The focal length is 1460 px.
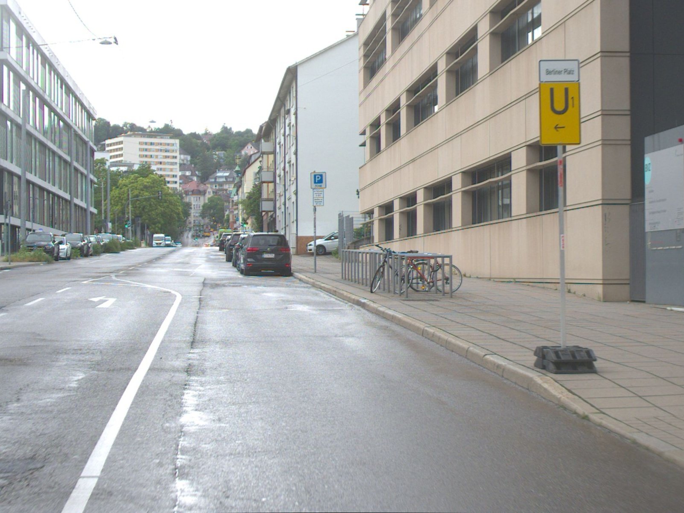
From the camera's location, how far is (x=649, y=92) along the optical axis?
31.8m

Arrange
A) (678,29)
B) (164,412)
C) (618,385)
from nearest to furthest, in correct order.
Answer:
(164,412) → (618,385) → (678,29)

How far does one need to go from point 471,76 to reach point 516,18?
7.87 meters

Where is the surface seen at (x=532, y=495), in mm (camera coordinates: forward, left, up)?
(8524, -1103, -1380)

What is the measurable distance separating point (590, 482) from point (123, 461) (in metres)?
3.09

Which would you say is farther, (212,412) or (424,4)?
(424,4)

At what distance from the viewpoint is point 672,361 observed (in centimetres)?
1527

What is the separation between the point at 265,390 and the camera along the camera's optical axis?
1396 cm

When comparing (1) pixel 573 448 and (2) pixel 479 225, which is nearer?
(1) pixel 573 448

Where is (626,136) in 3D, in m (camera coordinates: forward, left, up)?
(29.74, -5.78, 2.43)

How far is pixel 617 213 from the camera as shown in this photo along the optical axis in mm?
29663

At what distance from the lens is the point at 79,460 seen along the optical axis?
9.79 m

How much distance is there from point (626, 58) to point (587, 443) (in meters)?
20.2

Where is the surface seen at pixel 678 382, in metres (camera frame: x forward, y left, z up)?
(13.47, -3.09, -1.15)

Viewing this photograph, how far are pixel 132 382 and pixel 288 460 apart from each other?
525cm

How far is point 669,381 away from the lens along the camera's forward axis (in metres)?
13.6

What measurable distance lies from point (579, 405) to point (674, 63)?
20.6 meters

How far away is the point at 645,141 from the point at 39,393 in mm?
20448

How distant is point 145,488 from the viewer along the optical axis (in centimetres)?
876

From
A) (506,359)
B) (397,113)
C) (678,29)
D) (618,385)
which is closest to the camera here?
(618,385)

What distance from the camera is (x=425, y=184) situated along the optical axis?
57.6 metres

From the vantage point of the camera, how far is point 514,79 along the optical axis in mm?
40045
